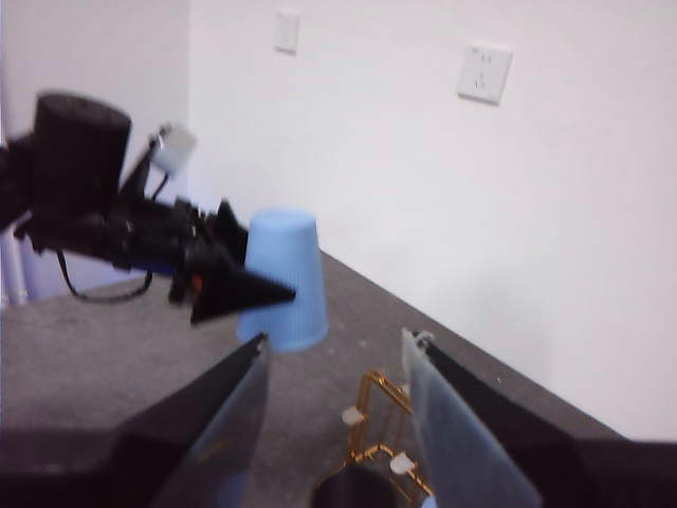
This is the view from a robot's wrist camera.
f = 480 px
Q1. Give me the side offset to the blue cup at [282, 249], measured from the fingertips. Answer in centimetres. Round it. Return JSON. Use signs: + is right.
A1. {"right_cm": -5}

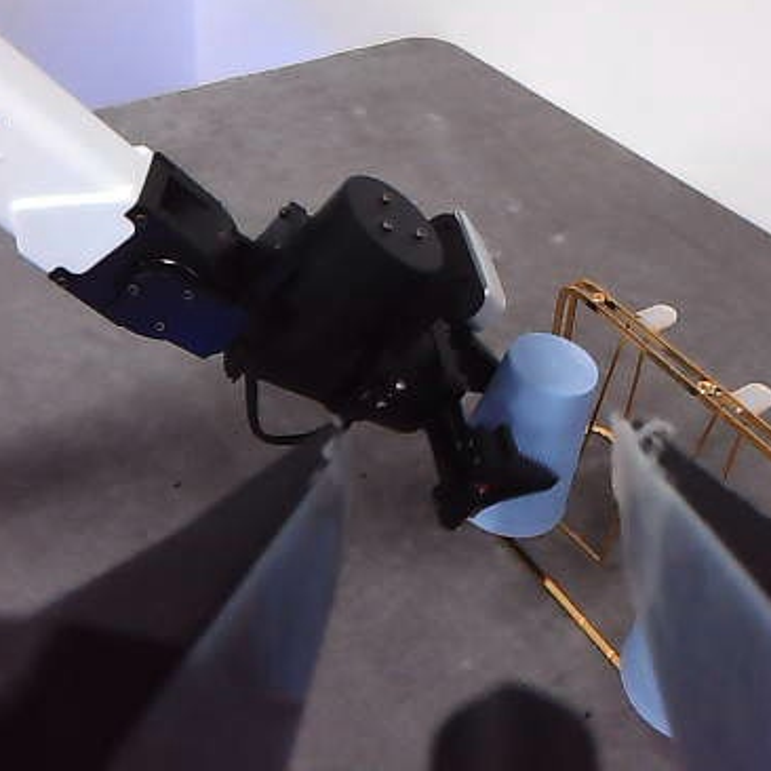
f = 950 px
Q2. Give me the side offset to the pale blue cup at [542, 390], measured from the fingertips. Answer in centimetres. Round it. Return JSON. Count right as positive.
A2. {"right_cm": 2}

